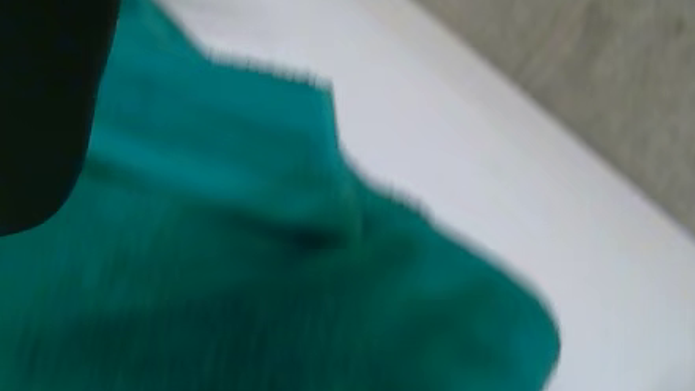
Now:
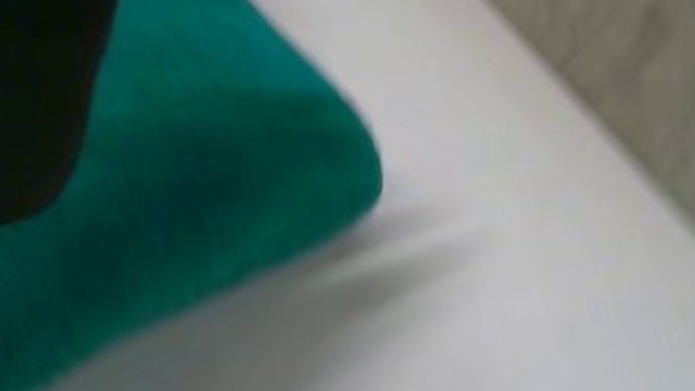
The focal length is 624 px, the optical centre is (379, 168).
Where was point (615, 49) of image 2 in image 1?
[563, 50]
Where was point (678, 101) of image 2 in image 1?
[627, 90]
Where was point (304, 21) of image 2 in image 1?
[262, 30]
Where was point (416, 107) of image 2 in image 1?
[373, 99]
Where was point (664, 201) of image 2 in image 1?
[626, 183]
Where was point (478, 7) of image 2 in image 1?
[431, 25]
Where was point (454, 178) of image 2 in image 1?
[412, 154]
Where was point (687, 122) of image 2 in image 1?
[638, 108]
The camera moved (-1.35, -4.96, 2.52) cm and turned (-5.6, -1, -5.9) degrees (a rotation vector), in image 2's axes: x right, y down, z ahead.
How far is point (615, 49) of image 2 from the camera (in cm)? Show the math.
Match in image 1: (563, 50)
Lens distortion: small
Corrected for the turn = (563, 50) rotated by (5.6, 1, 5.9) degrees = (594, 6)
Disparity in y = 6 − 49 = -43 px
Pixels from centre = 6 − 168 = -162 px
Depth = (focal length × move down − pixels from centre × move ahead) / disparity = (624 × (-4.96) − (-162) × 2.52) / (-43) = (-3095.04 − (-408.24)) / (-43) = -2686.8 / (-43) = 62.5 cm
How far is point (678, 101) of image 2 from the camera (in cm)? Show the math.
Match in image 1: (627, 90)
Lens distortion: small
Corrected for the turn = (627, 90) rotated by (5.6, 1, 5.9) degrees = (654, 54)
Disparity in y = 54 − 101 = -47 px
Pixels from centre = 54 − 168 = -114 px
Depth = (focal length × move down − pixels from centre × move ahead) / disparity = (624 × (-4.96) − (-114) × 2.52) / (-47) = (-3095.04 − (-287.28)) / (-47) = -2807.76 / (-47) = 59.7 cm
